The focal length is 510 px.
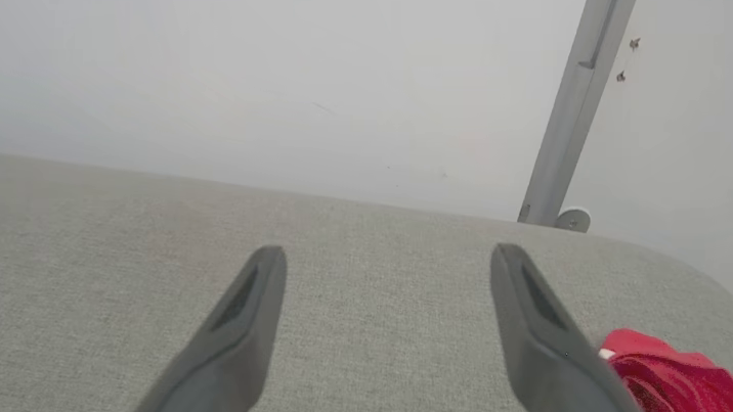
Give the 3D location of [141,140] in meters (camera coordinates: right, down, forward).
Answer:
(-0.272, -0.080, 0.610)

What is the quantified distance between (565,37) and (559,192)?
0.20 metres

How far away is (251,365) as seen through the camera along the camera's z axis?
0.274 feet

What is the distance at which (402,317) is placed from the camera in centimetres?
32.6

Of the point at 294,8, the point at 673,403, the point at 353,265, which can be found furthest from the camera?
the point at 294,8

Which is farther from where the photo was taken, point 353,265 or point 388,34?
point 388,34

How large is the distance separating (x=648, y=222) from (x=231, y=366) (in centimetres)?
71.7

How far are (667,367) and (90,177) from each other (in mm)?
434

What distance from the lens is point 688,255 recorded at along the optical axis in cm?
69.9

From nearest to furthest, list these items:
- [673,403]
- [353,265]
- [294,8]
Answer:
[673,403]
[353,265]
[294,8]

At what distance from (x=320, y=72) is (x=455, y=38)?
0.505 ft

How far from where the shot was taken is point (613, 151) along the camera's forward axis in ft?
2.03

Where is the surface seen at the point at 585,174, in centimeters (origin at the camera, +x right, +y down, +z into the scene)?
(28.0, -4.0, 63.6)

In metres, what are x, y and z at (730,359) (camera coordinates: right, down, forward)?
(0.246, 0.104, 0.337)

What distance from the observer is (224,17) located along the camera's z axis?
53.4cm

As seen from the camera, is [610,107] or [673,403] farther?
[610,107]

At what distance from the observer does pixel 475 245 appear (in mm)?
412

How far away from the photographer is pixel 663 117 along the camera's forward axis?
594 millimetres

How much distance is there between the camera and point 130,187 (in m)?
0.42

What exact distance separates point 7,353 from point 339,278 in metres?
0.19

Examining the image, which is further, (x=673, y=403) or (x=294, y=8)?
(x=294, y=8)

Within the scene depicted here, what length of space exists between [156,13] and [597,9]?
0.48 metres

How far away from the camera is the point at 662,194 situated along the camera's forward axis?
651 millimetres
